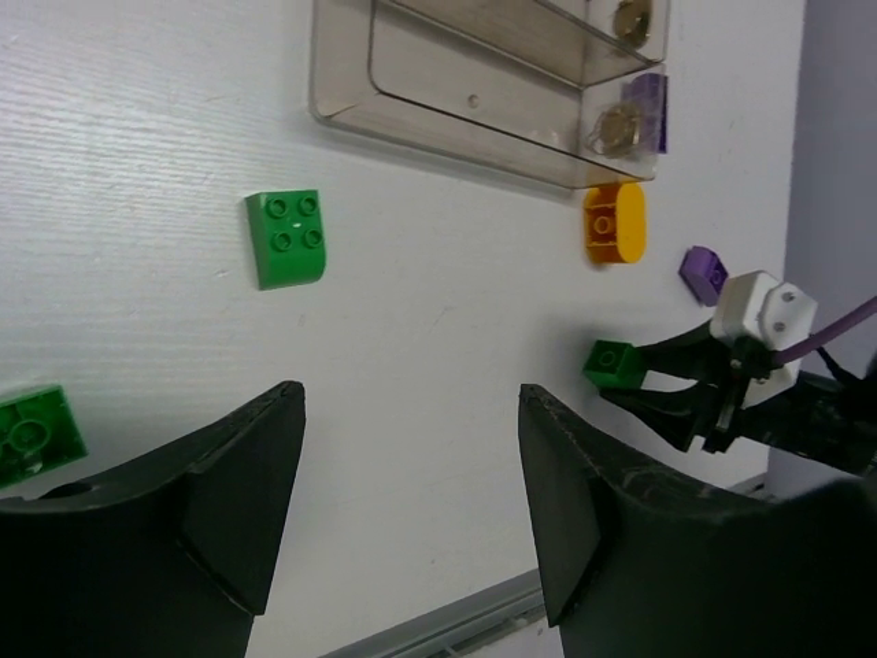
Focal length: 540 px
On the image's horizontal axis, does the small green studded plastic brick @ (284, 218) fall left or right of the green lego @ (613, 366)? Answer in JSON. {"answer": "left"}
Relative to where the small green studded plastic brick @ (284, 218) is in the frame, is the green lego @ (613, 366) up or down? Answer in JSON. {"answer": "down"}
would the small green studded plastic brick @ (284, 218) travel farther from the camera or closer to it on its way to the green lego @ (613, 366)? Answer in JSON. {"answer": "farther"}
